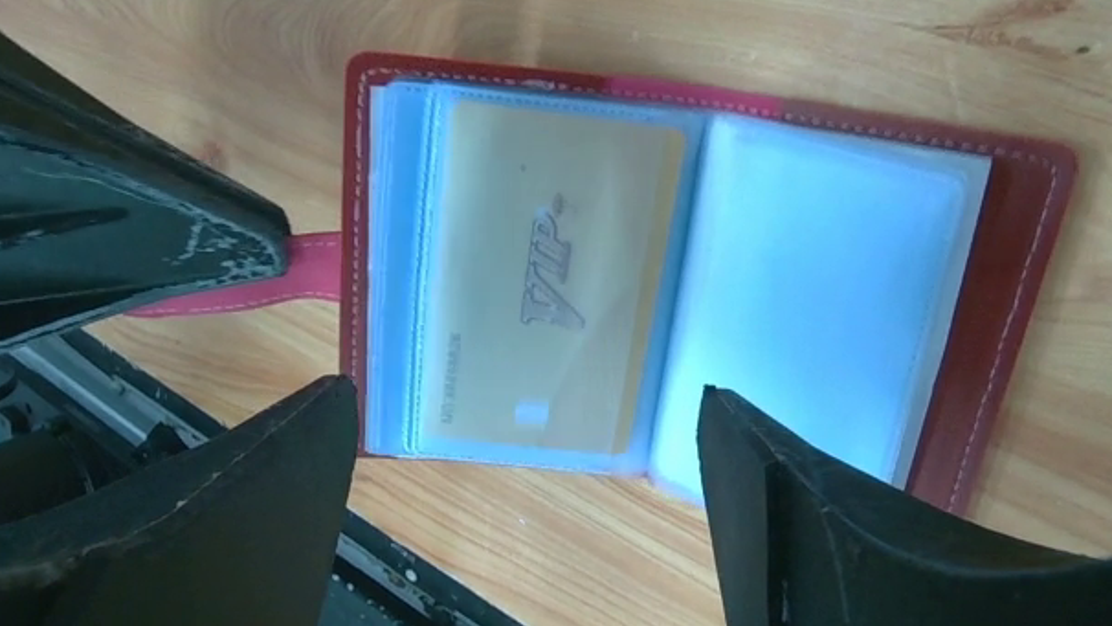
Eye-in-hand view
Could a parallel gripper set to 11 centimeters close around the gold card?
Yep
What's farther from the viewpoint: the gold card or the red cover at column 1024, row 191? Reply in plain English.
the gold card
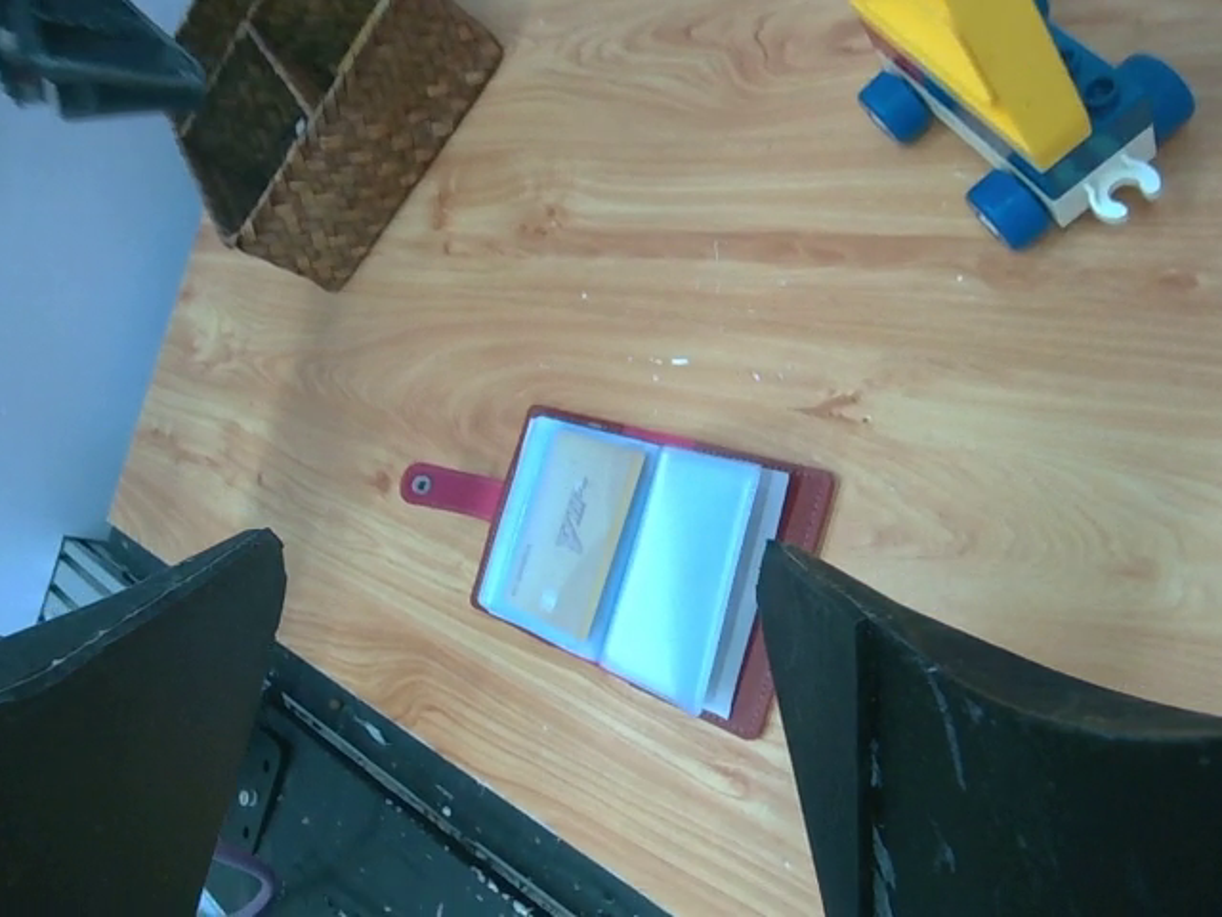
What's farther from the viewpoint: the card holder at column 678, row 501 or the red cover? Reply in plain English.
the red cover
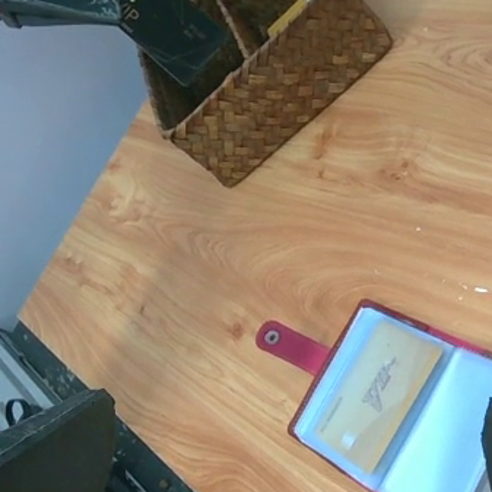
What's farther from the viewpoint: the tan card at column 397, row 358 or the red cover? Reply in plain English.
the red cover
